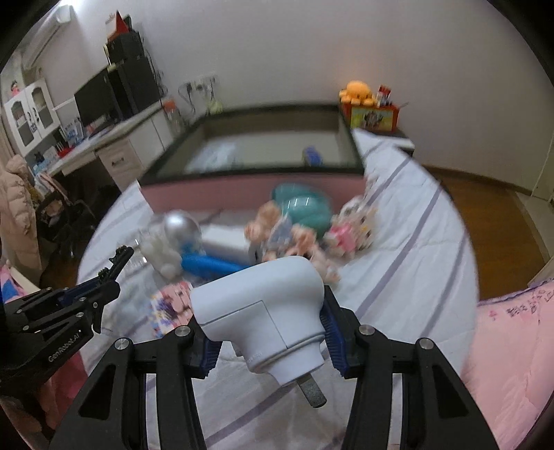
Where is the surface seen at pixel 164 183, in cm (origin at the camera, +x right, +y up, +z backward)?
(-13.3, 6.6, -23.3)

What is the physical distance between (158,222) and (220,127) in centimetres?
24.7

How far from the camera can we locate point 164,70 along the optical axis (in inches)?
37.27

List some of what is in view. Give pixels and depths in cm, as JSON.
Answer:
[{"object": "white plug adapter", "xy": [263, 312], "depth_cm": 8.0}, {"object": "piglet doll", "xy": [283, 231], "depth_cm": 16.5}, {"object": "small blue box", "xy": [312, 155], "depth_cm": 27.4}, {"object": "teal bowl", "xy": [301, 204], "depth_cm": 18.9}]

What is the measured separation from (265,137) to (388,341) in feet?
1.255

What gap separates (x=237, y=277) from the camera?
87 mm

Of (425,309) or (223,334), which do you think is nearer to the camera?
(223,334)

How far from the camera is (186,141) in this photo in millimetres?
340

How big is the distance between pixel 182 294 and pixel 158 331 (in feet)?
0.131

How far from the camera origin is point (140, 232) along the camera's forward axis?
0.828ft

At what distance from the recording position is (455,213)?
0.202 metres

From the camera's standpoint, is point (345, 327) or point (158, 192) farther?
point (158, 192)

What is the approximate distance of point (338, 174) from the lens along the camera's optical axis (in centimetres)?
19.3

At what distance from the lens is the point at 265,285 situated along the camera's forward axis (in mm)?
85

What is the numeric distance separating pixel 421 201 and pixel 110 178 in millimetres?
2558

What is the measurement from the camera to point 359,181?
0.635 ft

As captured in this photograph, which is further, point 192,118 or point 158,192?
point 192,118

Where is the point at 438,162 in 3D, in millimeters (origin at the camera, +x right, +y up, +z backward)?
(1331, 604, -1250)
